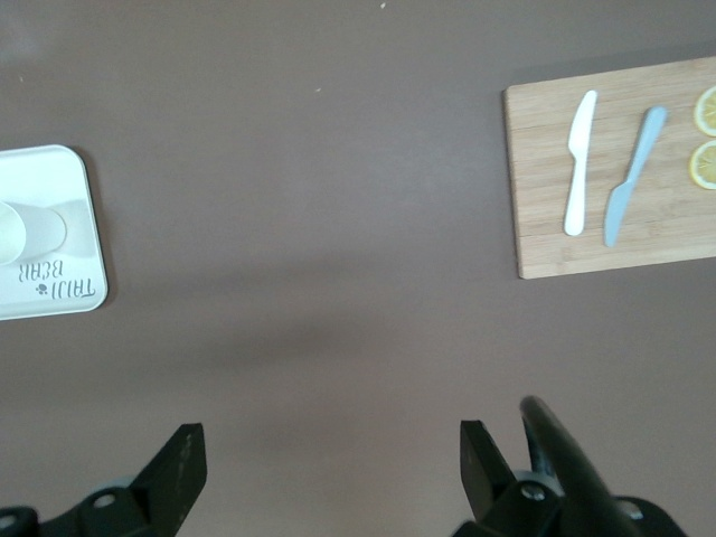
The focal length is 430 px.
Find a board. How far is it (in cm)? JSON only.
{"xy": [669, 218], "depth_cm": 53.5}
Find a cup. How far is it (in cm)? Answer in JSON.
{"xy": [34, 232], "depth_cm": 51.8}
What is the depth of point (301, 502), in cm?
62.1
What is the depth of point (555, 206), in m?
0.539
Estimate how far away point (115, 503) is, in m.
0.102
